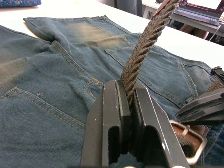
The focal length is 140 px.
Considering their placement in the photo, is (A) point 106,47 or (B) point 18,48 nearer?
(B) point 18,48

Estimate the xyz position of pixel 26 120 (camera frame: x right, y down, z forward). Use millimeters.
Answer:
(-96, 43, 154)

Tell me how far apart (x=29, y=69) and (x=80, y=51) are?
0.327 feet

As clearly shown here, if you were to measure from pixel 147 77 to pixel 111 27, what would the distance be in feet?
0.891

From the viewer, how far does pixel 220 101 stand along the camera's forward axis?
0.491 feet

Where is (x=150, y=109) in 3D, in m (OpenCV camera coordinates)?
(0.018, 0.012, 0.063)

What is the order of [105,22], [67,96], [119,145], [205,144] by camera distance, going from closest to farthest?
[119,145] → [205,144] → [67,96] → [105,22]

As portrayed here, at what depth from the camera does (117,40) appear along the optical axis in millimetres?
375

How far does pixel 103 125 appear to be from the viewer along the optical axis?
0.056 metres

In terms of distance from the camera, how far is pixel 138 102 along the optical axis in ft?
0.213

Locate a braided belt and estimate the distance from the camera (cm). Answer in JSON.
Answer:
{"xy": [143, 48], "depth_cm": 6.8}

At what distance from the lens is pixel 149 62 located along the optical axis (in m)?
0.312

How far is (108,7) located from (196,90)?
2.022 feet

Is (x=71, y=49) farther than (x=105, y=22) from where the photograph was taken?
No

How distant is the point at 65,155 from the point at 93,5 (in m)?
0.689

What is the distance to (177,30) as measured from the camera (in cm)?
56.1

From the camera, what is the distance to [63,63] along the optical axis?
0.244 meters

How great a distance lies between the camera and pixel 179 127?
0.157m
